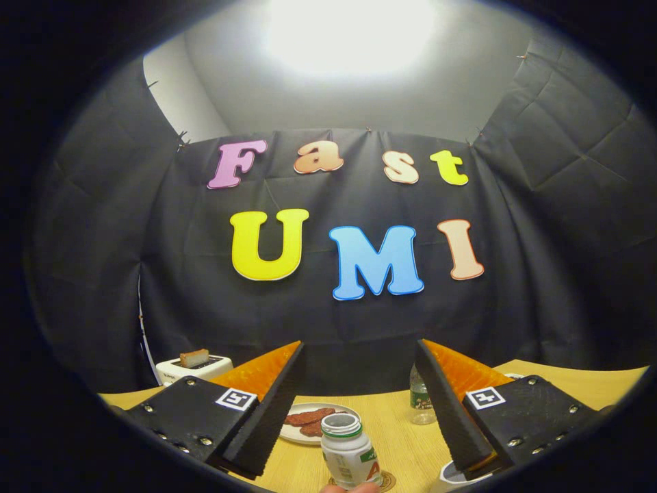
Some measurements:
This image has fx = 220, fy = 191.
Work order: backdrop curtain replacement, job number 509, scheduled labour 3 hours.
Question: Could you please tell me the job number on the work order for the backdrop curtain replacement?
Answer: The job number is 509.

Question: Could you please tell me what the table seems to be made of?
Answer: The table seems to be made of light-coloured wood.

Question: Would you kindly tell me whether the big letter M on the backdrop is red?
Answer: No, the big letter M is blue.

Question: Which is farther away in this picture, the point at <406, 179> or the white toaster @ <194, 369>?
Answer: the point at <406, 179>

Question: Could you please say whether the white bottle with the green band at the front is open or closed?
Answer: The white bottle is open, with no lid on its top.

